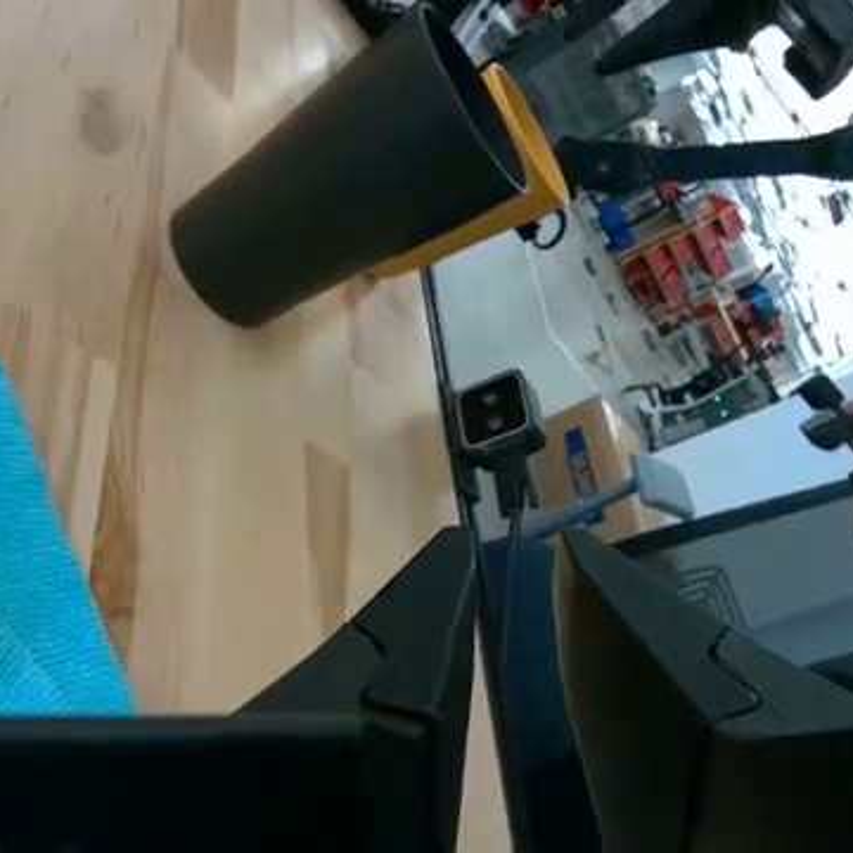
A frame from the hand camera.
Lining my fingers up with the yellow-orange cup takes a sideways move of 4 centimetres right.
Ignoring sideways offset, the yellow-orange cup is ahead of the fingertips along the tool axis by 35 centimetres.
